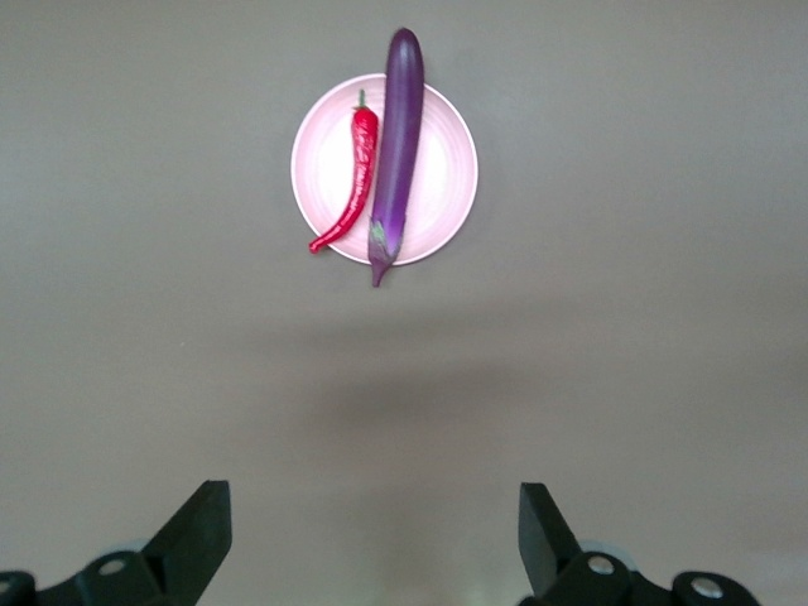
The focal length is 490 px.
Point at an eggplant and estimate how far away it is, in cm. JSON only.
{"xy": [405, 62], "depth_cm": 46.6}
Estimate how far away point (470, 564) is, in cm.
63.8
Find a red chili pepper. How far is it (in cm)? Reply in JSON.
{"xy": [366, 120], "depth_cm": 50.7}
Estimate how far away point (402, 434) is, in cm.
60.3
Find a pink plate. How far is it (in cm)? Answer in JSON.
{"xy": [445, 179], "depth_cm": 53.5}
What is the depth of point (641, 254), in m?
0.559
